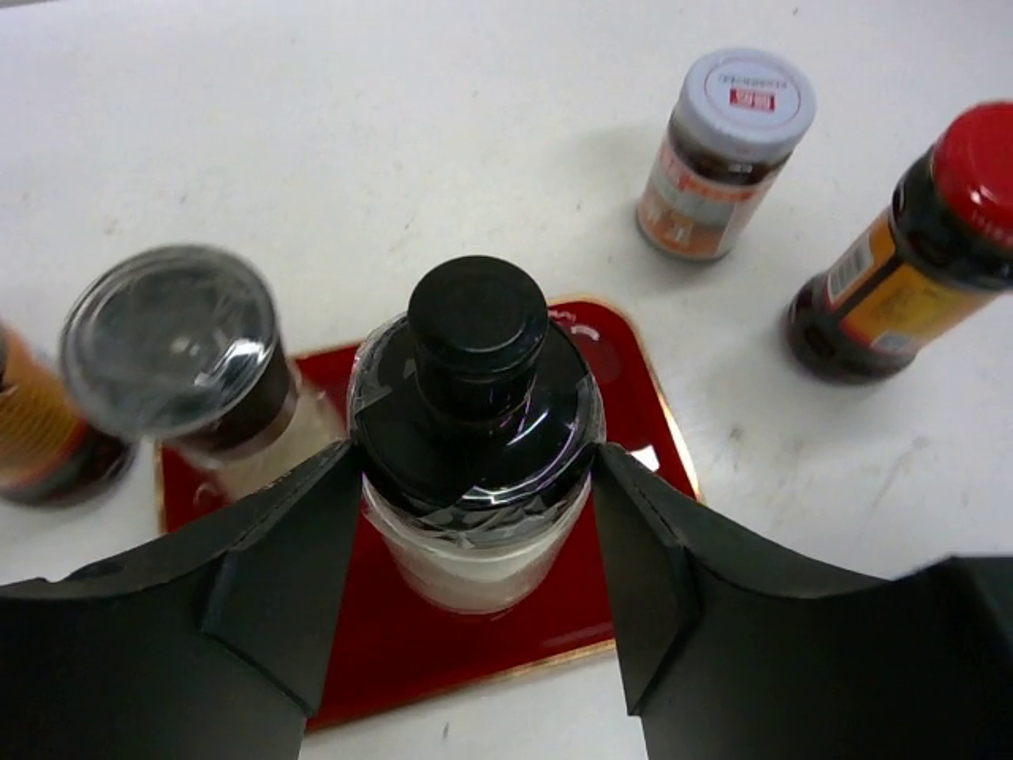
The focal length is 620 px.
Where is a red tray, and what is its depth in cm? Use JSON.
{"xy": [377, 672], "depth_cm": 26.7}
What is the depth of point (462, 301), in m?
0.108
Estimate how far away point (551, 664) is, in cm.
26.8
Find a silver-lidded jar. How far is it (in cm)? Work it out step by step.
Location: (174, 360)
Opposite edges: (99, 425), (278, 327)
Size in pixels = √((278 - 99)² + (425 - 327)²) = 204 px
Physical size ≈ 5.6 cm
Distance = focal length × physical size / size in pixels = 620 × 5.6 / 204 = 17.0 cm
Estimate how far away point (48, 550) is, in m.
0.284
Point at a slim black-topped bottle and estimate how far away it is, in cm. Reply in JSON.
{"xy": [477, 418], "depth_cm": 11.9}
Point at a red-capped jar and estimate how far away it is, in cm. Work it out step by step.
Location: (934, 257)
Opposite edges: (883, 211), (986, 303)
Size in pixels = √((986 - 883)² + (303 - 211)²) = 138 px
Physical size ≈ 5.4 cm
Distance = focal length × physical size / size in pixels = 620 × 5.4 / 138 = 24.3 cm
